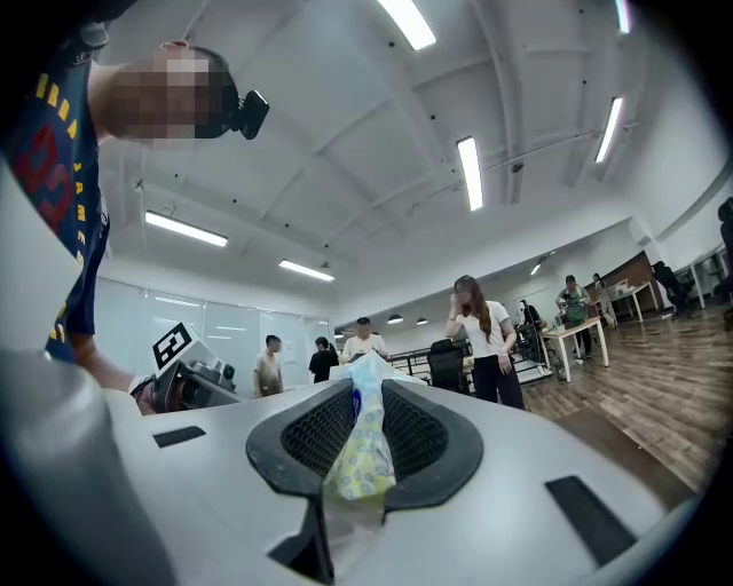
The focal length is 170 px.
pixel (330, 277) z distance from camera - 11 feet
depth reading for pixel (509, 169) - 7 feet
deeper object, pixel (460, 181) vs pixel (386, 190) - pixel (386, 190)
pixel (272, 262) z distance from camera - 13 feet
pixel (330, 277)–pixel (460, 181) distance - 9 feet
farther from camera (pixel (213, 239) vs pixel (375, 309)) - pixel (375, 309)
